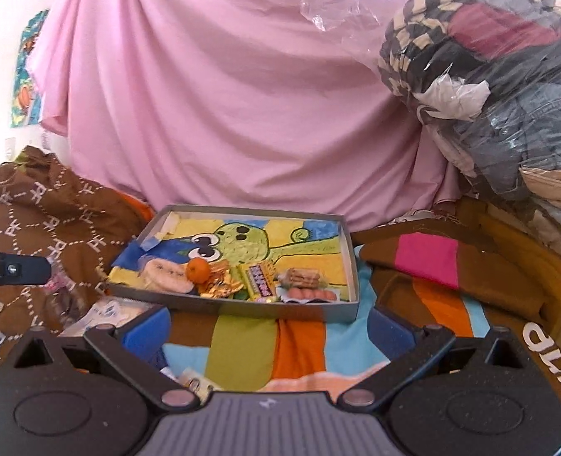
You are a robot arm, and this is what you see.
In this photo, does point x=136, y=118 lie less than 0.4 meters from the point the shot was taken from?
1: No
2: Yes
1
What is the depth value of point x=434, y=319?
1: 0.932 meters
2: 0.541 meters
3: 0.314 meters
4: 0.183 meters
3
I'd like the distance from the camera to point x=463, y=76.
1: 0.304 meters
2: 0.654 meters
1
